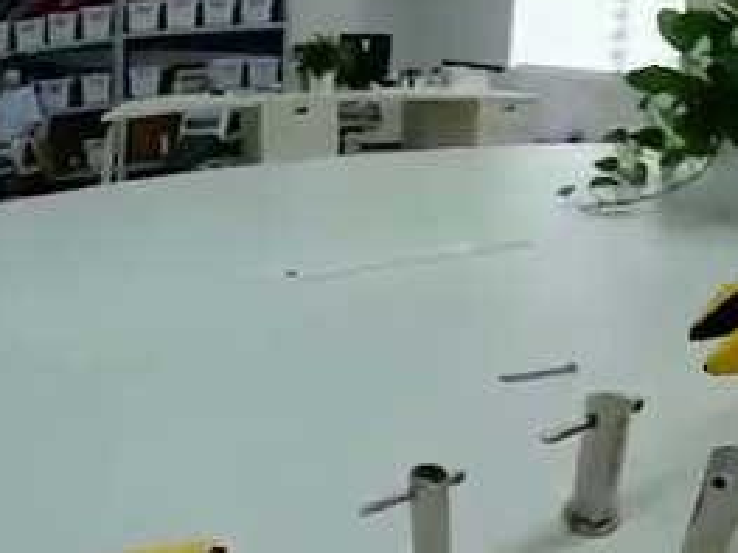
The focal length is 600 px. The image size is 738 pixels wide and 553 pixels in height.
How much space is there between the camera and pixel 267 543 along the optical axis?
0.795 ft

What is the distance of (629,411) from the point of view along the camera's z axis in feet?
0.706

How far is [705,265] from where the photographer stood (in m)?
0.549

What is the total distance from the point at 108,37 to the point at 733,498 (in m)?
5.377

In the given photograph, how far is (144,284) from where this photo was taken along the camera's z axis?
1.765 ft

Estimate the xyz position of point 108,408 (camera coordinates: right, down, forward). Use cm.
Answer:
(-16.9, 7.9, 34.5)

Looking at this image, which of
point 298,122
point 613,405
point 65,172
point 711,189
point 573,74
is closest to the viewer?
point 613,405

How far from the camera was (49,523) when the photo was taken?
247 millimetres

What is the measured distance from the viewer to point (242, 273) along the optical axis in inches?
21.81

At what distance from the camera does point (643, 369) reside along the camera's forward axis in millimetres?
362

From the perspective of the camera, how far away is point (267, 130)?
2950 mm

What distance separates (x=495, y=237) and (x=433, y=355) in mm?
281

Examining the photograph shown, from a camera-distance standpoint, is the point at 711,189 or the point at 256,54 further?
the point at 256,54

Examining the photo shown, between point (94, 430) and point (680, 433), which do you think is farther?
point (94, 430)

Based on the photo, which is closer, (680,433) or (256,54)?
(680,433)

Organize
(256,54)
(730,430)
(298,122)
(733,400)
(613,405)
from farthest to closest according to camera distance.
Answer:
(256,54) > (298,122) > (733,400) > (730,430) > (613,405)

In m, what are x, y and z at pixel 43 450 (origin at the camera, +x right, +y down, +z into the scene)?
(-0.198, 0.096, 0.301)

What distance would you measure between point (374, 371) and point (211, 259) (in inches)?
11.25

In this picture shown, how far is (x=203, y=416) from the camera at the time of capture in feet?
1.100

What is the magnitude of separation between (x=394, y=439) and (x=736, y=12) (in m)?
0.803

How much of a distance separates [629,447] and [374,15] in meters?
5.515

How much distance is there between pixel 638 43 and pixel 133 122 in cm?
382.3

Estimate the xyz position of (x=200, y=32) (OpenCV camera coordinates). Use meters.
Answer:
(-1.559, -2.071, 4.734)
